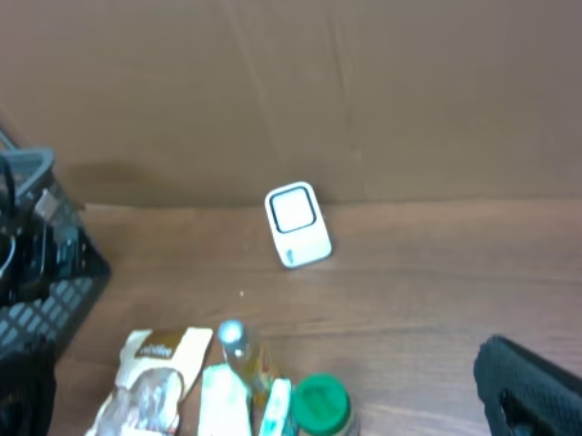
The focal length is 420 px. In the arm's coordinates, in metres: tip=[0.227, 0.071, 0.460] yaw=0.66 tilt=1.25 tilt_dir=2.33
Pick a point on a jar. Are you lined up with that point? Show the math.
Jar: at (323, 410)
Going straight down, the gripper lands: below the image
Offset right in the image ~ -0.061 m
Offset up in the image ~ 0.131 m
Image right, in the arm's axes = (cos(yaw), sin(yaw)) = (cos(0.66), sin(0.66)) = (0.790, 0.613)
Image up, in the arm's axes = (-sin(yaw), cos(yaw)) = (-0.613, 0.790)
Move = offset right * image right + offset up * image up = -0.061 * (0.790, 0.613) + 0.131 * (-0.613, 0.790) = (-0.128, 0.066) m
Goal = tip + move = (0.227, 0.071) + (-0.128, 0.066) = (0.099, 0.137) m
Length of the move = sqrt((-0.128)**2 + 0.066**2) = 0.144 m
Lined up (within 0.02 m)? 0.144 >= 0.02, so no
